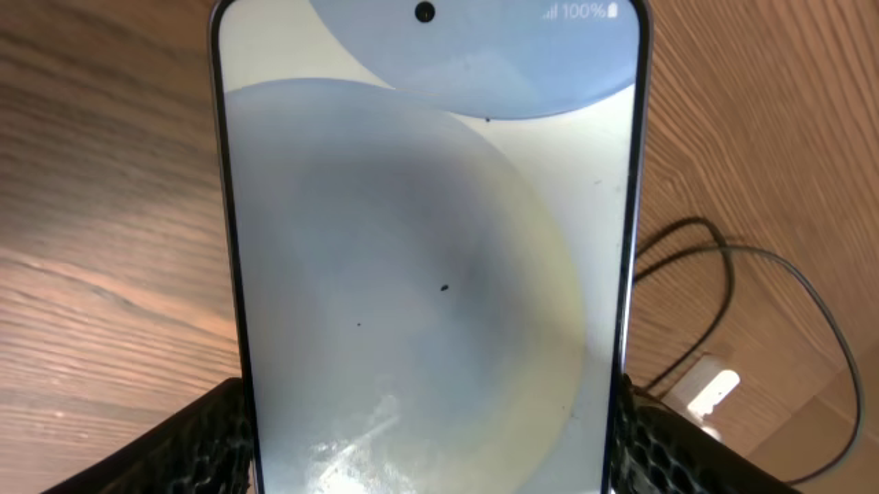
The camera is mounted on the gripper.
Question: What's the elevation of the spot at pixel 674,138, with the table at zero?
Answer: 0.0cm

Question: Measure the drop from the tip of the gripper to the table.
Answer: 14.4cm

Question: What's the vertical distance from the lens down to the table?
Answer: 20.1cm

